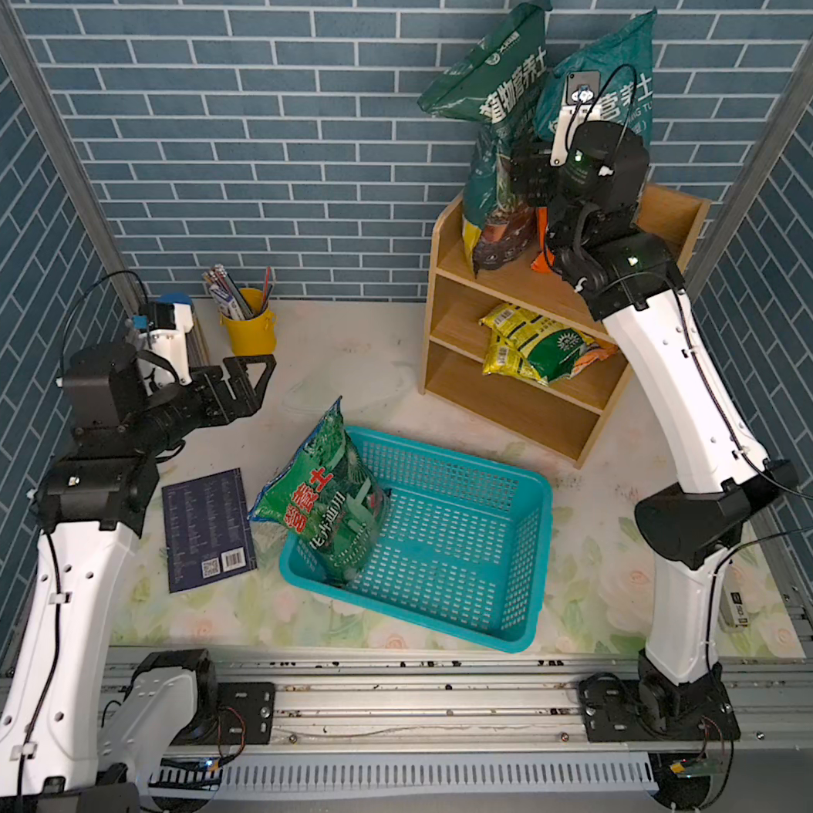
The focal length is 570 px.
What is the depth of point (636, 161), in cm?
48.7
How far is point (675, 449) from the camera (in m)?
0.519
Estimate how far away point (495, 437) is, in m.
1.033
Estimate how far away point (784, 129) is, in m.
0.932
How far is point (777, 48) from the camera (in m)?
0.861
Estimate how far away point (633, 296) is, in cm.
50.4
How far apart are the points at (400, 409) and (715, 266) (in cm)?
70.5
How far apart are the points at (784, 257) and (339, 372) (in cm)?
80.5
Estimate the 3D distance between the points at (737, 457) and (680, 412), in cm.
6.0
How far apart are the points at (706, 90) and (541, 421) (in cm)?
60.3
